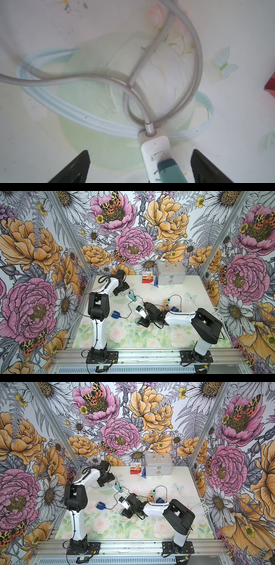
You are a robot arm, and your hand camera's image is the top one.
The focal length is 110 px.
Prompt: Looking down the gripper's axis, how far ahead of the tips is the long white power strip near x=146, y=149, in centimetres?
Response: about 3.8 centimeters

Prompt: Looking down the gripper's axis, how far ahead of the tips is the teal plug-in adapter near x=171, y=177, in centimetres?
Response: about 1.2 centimeters

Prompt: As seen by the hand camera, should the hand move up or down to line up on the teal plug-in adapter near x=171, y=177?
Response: down

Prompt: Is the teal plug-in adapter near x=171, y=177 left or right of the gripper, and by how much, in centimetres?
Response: right: 3.6 centimeters

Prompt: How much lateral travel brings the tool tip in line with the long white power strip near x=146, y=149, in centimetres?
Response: right: 0.7 centimeters

